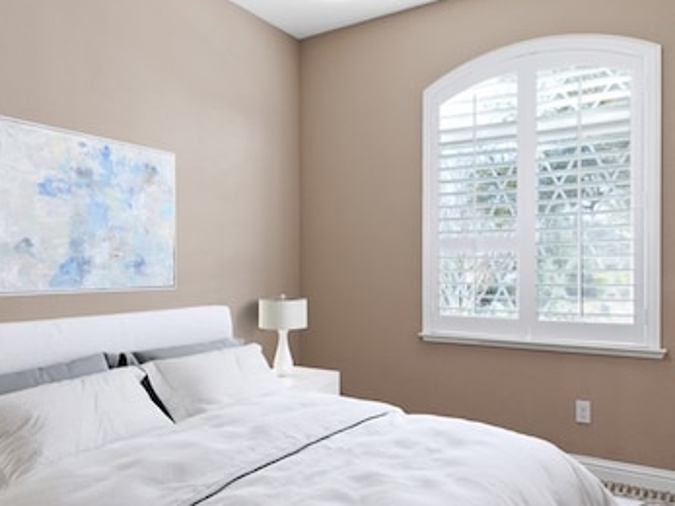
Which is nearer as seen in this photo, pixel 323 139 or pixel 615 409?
pixel 615 409

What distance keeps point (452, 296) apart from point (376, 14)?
198 cm

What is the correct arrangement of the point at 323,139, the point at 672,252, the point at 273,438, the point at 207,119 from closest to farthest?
the point at 273,438 → the point at 672,252 → the point at 207,119 → the point at 323,139

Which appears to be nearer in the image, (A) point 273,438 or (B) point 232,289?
(A) point 273,438

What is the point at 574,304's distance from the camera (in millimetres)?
3398

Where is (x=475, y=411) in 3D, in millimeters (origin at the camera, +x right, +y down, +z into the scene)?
(869, 1004, 3708)

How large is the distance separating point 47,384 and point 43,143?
45.2 inches

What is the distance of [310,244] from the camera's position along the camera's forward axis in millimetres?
4445

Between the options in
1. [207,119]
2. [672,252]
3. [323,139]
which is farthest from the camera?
[323,139]

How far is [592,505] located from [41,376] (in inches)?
87.1

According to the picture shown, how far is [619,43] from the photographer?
331 cm

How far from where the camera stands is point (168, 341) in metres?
3.16

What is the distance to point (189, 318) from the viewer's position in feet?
11.0

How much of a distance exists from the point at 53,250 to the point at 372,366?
2.22m

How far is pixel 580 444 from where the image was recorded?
339 cm

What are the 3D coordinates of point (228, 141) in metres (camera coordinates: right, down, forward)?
(-0.71, -0.72, 3.87)

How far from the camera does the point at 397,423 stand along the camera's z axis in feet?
7.82

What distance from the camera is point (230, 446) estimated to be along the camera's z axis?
1.95 meters

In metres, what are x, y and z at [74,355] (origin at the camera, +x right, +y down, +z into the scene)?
(-1.21, 0.47, 2.70)

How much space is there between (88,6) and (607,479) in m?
3.74

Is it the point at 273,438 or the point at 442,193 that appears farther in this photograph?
the point at 442,193

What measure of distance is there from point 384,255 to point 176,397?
1.93 meters

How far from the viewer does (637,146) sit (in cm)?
323
